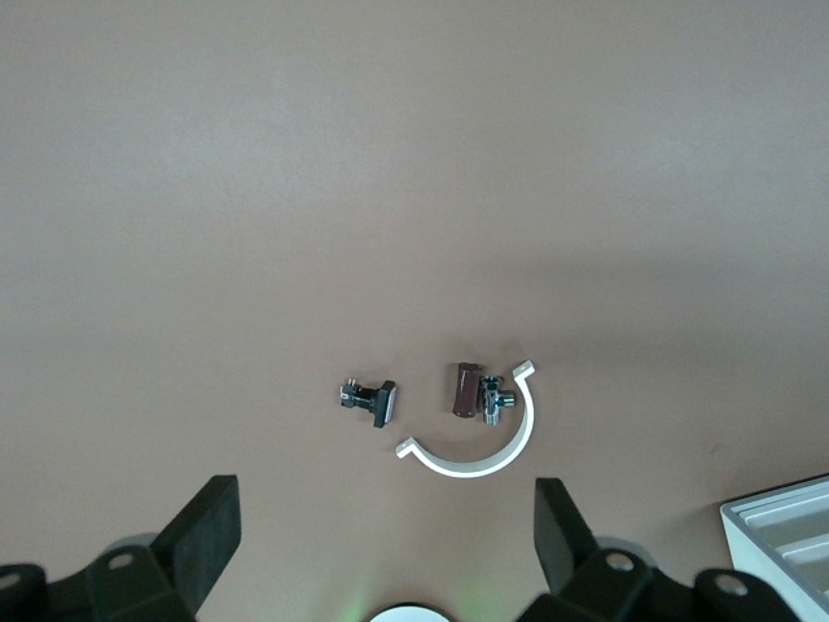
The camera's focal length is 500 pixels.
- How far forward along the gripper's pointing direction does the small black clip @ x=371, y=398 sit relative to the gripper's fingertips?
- Approx. 43.7 cm
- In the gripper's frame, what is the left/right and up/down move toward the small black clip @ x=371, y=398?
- Left: 4.8 cm, then down: 7.5 cm
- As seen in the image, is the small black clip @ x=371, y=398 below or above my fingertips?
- Above
